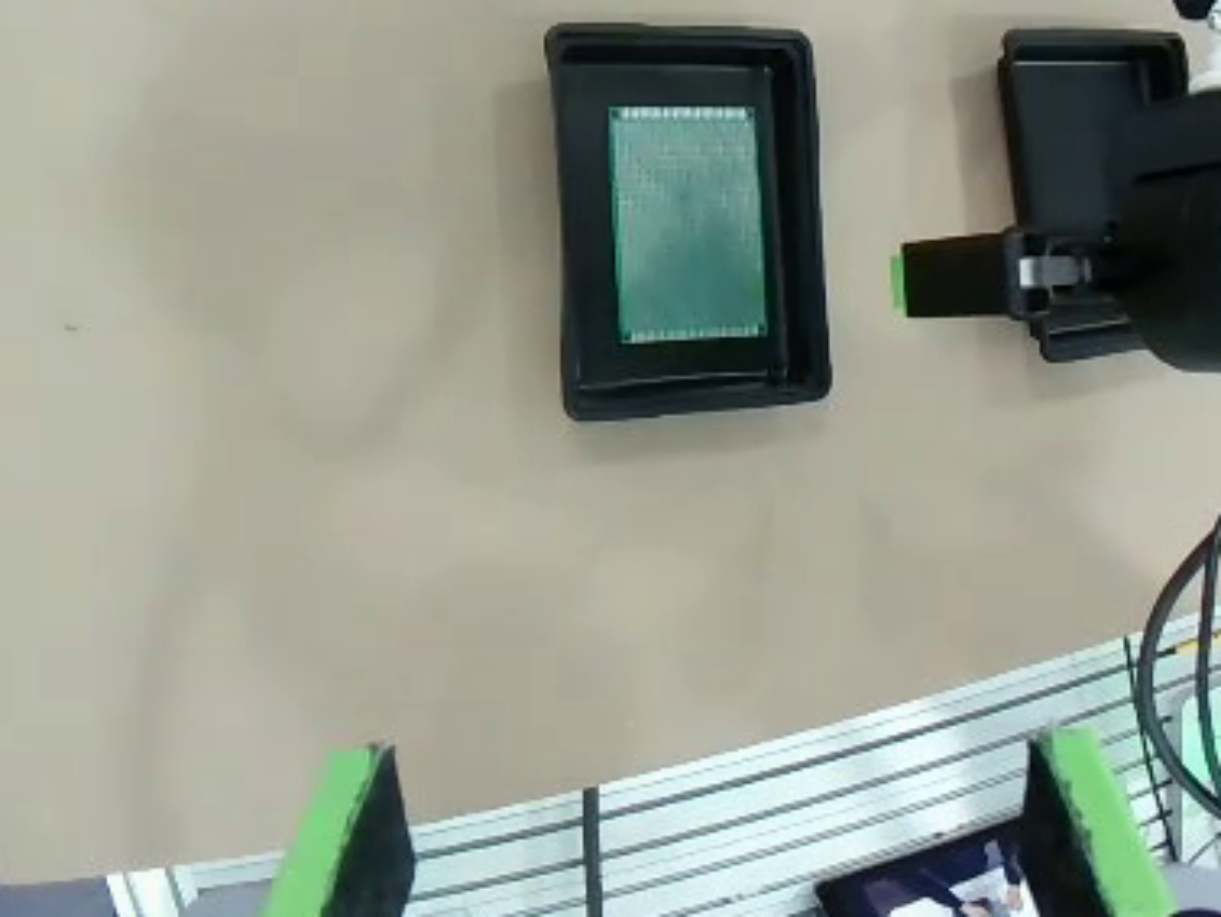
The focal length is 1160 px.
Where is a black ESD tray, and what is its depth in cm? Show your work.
Pixel: (607, 66)
Endpoints: (681, 26), (697, 411)
Apparent size = sqrt((697 - 681)^2 + (411 - 26)^2) = 385 px
True size: about 19.1 cm
Distance = focal length * true size / apparent size = 1160 * 19.1 / 385 = 57.5 cm
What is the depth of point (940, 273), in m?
0.408
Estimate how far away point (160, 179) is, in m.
0.502
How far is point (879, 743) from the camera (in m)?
0.806
